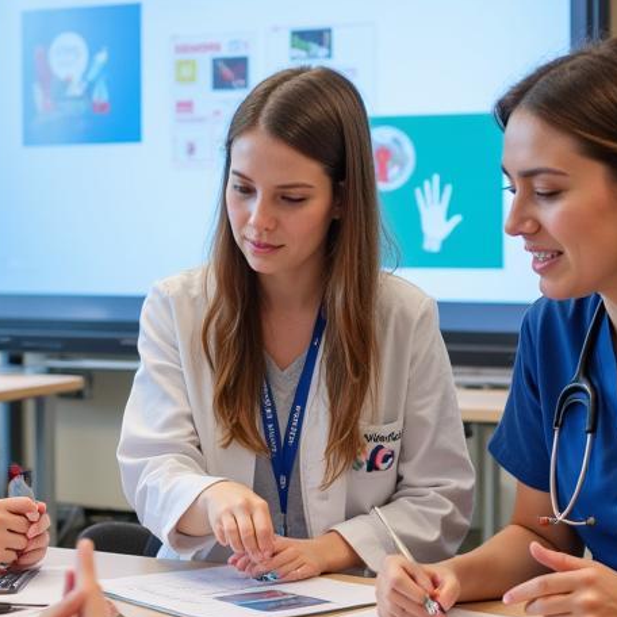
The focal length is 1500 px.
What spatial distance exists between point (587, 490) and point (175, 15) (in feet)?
12.3

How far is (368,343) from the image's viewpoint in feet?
7.48

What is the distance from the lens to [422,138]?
495cm

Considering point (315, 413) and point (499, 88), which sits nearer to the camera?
point (315, 413)

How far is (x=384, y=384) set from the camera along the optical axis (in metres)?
2.28

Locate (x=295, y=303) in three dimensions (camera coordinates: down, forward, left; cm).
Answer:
(-1, 239, 2)

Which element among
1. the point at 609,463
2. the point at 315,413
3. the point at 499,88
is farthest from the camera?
the point at 499,88

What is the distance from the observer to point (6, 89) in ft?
18.3

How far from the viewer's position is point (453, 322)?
4950 mm

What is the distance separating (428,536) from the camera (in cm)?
218

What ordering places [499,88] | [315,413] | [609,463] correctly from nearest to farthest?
[609,463] < [315,413] < [499,88]

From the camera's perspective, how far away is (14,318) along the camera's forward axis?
5.59 m

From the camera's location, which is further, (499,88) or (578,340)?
(499,88)

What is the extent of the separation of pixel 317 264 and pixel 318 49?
2787 millimetres

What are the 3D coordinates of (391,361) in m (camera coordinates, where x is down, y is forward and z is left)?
(0.08, 2.30, -0.13)

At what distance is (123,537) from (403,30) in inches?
117

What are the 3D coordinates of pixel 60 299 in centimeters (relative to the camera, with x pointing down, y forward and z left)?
(-3, 551, 92)

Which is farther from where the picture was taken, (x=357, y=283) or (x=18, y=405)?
(x=18, y=405)

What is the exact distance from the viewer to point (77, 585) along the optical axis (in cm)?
122

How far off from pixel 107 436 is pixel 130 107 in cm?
122

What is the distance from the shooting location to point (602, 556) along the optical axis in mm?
1872

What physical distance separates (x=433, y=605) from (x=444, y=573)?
89 mm

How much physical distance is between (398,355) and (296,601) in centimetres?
60
